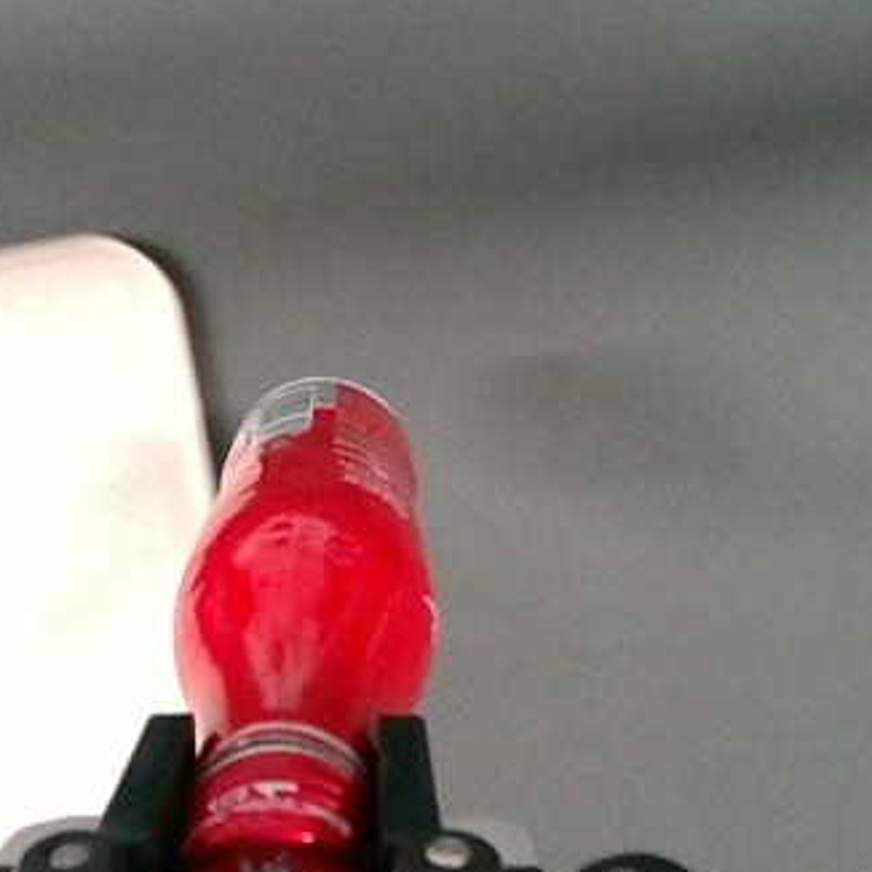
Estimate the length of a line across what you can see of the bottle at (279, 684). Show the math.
True size ≈ 4.1 cm
Edges: (180, 684), (423, 684)
Apparent size = 423 − 180 = 243 px
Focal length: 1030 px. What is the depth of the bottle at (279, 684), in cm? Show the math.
Distance = focal length × true size / apparent size = 1030 × 4.1 / 243 = 17.4 cm
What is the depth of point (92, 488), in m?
0.44
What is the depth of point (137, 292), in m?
0.42
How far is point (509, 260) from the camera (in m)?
0.41
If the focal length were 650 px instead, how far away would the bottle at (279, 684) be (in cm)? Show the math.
Distance = focal length × true size / apparent size = 650 × 4.1 / 243 = 11.0 cm
